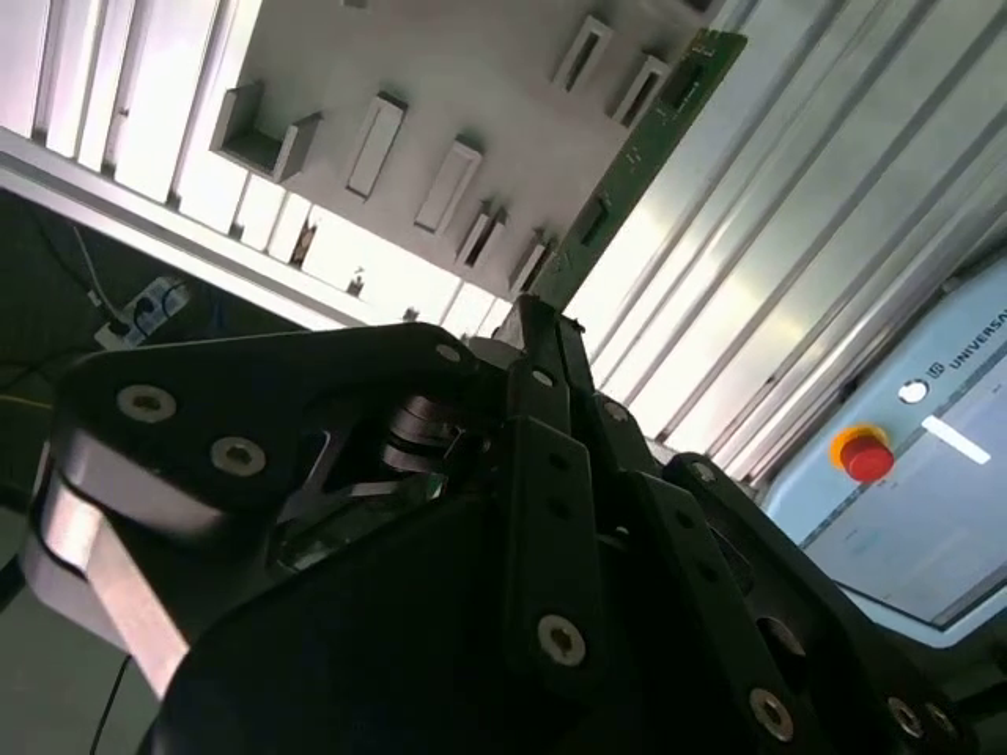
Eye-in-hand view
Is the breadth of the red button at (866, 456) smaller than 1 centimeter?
Nope
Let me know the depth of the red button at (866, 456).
Around 0.392 meters
